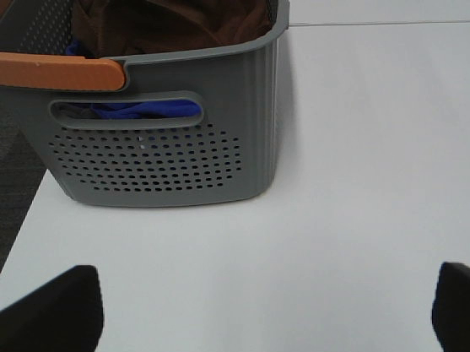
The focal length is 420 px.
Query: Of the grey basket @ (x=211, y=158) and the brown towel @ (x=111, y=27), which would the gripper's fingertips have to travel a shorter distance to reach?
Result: the grey basket
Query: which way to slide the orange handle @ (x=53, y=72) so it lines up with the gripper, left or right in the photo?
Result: right
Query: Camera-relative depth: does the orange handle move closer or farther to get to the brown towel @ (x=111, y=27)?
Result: farther
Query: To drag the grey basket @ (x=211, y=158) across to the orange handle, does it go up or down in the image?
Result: up
